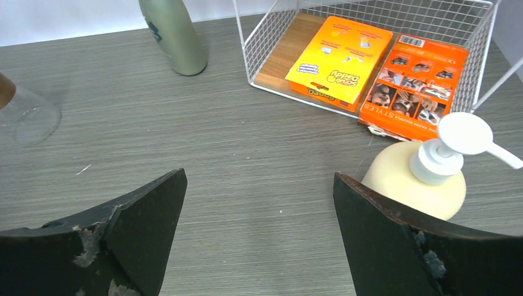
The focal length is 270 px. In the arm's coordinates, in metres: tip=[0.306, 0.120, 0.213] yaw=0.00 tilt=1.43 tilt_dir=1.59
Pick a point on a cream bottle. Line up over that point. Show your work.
Cream bottle: pixel (414, 174)
Spot straight below the gripper: (285, 248)
Error right in the picture ~ 0.113 m
Error up in the picture ~ 0.029 m
Picture right, in the arm's axes = (cos(yaw), sin(yaw)) = (cos(0.00), sin(0.00)) = (1.000, 0.000)
Picture up, in the arm's axes = (-sin(yaw), cos(yaw)) = (0.000, 1.000)
Move = error right * picture right + error up * picture up = 0.113 * (1.000, 0.000) + 0.029 * (0.000, 1.000) = (0.113, 0.029) m
New position = tip + move = (0.306, 0.120) + (0.113, 0.029) = (0.419, 0.149) m
Length of the move = sqrt(0.113**2 + 0.029**2) = 0.117 m
Lined up to begin with (within 0.02 m)? 0.117 >= 0.02, so no
